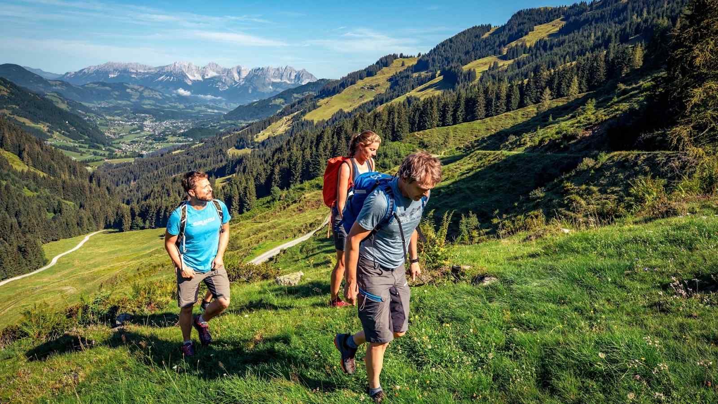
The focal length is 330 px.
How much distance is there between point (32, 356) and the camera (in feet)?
24.0

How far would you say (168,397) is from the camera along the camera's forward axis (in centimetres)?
409

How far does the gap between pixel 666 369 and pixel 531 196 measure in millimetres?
23101

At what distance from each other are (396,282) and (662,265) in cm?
508

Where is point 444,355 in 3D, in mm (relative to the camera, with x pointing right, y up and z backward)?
(1136, -2032, -4371)

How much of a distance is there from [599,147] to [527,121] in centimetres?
5720

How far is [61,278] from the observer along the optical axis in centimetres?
7544

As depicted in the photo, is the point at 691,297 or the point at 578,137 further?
the point at 578,137

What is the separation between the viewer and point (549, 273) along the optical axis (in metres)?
6.40

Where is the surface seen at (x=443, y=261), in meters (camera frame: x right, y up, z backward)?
(2.05, -1.45, -8.02)

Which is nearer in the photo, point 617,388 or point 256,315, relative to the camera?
point 617,388

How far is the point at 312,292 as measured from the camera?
27.2ft

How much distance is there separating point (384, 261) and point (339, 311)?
3.01 meters

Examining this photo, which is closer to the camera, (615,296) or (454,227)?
(615,296)

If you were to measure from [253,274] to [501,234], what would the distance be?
399 inches

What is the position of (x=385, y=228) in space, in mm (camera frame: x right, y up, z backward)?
(296, -291, -3668)

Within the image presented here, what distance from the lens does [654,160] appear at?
1755 centimetres

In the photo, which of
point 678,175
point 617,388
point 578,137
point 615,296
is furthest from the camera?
point 578,137

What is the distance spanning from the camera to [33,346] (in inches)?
314

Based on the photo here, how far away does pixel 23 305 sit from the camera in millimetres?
44062

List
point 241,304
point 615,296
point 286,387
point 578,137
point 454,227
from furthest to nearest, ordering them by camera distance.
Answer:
point 578,137 > point 454,227 > point 241,304 > point 615,296 > point 286,387

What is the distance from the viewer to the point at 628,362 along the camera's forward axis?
140 inches

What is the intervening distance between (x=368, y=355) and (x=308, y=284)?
5.64 metres
